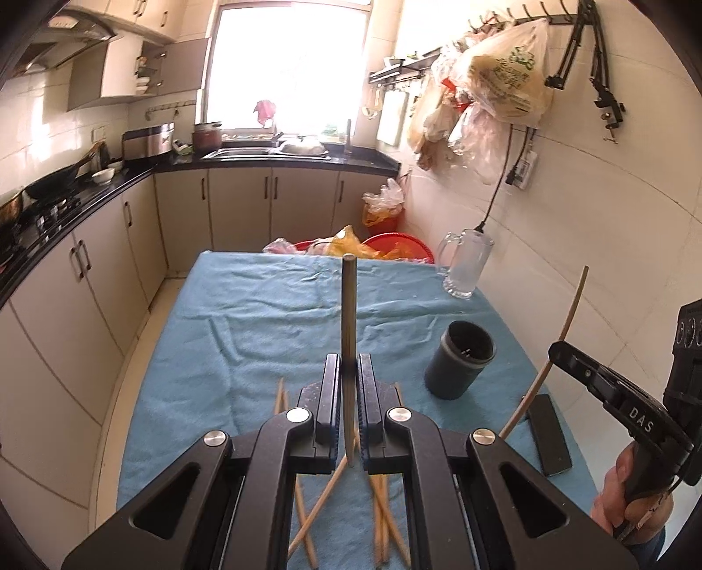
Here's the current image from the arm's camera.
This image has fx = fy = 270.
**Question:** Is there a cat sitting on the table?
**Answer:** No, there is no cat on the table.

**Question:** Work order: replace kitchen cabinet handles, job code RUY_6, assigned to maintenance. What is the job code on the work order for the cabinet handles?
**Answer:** RUY_6

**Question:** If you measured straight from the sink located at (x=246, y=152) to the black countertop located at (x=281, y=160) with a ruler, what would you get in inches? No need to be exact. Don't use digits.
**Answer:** twelve inches

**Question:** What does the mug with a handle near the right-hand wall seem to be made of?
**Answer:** It seems to be made of clear glass or plastic.

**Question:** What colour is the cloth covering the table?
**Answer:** The cloth is blue.

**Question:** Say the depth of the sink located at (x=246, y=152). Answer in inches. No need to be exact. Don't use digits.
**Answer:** fifty-five inches

